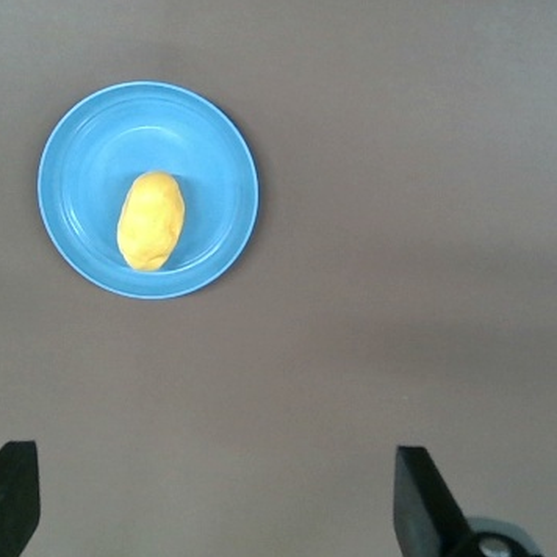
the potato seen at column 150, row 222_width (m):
0.054
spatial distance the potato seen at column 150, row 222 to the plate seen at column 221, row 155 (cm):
9.3
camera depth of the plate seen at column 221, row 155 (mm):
556
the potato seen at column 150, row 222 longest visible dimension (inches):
3.5
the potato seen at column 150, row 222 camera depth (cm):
51.8
